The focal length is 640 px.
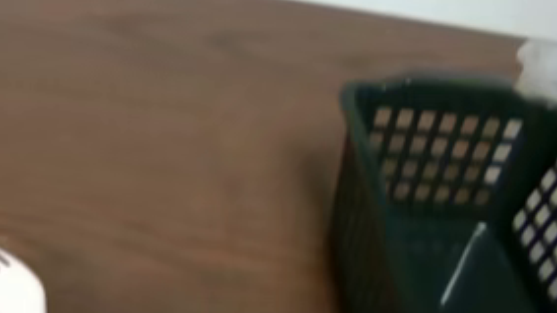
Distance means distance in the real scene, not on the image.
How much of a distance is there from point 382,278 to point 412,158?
0.408 feet

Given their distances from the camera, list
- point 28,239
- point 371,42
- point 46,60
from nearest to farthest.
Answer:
point 28,239 < point 46,60 < point 371,42

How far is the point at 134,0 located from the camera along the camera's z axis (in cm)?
54.0

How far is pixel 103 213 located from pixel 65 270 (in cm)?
4.5

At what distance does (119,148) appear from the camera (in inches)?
15.08

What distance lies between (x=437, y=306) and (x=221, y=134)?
0.17 meters

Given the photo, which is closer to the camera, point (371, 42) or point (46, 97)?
point (46, 97)

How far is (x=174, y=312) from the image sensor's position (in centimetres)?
29.9

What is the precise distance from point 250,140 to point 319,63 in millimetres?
130

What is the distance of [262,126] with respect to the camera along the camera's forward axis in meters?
0.44

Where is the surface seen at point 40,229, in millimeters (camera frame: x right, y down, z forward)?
(-123, 38, 318)

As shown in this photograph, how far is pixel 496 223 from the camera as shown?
385 mm

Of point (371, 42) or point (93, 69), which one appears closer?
point (93, 69)

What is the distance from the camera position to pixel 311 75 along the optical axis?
1.660ft

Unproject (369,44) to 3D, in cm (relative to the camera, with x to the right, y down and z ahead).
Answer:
(7.6, -9.6, 57.0)

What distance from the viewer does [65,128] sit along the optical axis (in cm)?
38.6

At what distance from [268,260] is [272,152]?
0.10m

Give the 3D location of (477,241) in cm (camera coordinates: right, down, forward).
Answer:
(11.4, 5.0, 38.7)

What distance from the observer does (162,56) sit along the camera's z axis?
48.0 centimetres

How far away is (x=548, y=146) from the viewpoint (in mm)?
352

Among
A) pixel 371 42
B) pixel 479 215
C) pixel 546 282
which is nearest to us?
pixel 546 282

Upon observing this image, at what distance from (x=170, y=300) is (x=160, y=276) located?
15 millimetres

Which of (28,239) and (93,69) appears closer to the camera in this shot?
(28,239)
